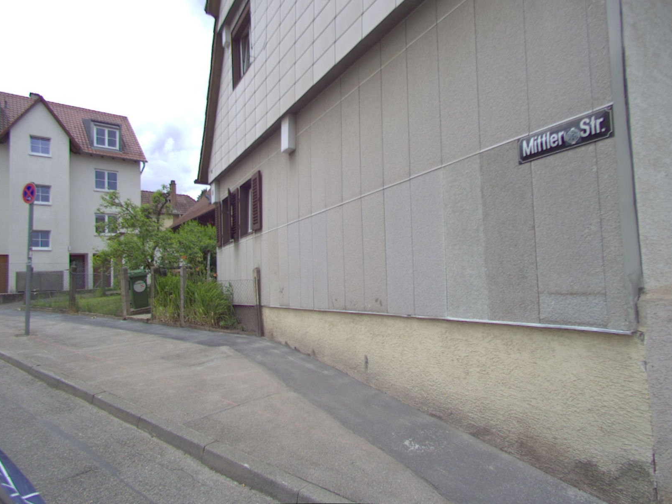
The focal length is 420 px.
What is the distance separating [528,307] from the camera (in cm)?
282

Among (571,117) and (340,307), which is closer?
(571,117)

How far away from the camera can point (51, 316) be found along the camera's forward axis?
1134 cm

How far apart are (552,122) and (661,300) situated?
120 centimetres

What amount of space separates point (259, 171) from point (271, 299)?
2.30m

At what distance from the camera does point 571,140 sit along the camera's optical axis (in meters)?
2.56

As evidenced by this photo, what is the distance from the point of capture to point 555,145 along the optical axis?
264 centimetres

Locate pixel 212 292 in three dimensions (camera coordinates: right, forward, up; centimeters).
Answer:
(-281, 947, -88)

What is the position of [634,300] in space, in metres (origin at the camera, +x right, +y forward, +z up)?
(1.61, 2.30, -0.26)

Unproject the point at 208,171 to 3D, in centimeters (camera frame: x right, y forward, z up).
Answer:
(-318, 1029, 192)

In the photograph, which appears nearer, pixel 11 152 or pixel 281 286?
pixel 281 286

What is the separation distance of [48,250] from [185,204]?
59.0 feet

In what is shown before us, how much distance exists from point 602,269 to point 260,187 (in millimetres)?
5889

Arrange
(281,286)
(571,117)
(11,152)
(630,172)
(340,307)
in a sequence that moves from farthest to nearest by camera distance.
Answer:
(11,152) → (281,286) → (340,307) → (571,117) → (630,172)

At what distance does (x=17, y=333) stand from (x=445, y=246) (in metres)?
9.78

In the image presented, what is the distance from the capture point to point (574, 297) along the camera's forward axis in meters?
2.57

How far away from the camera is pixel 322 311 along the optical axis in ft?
17.6

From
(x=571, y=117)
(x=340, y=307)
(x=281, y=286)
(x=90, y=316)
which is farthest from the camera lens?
(x=90, y=316)

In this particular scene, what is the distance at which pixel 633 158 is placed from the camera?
7.70ft

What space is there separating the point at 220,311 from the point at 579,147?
7259 mm

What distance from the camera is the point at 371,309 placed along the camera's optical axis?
4.41 m

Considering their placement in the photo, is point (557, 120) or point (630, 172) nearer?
point (630, 172)

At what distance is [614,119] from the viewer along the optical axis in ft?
7.70
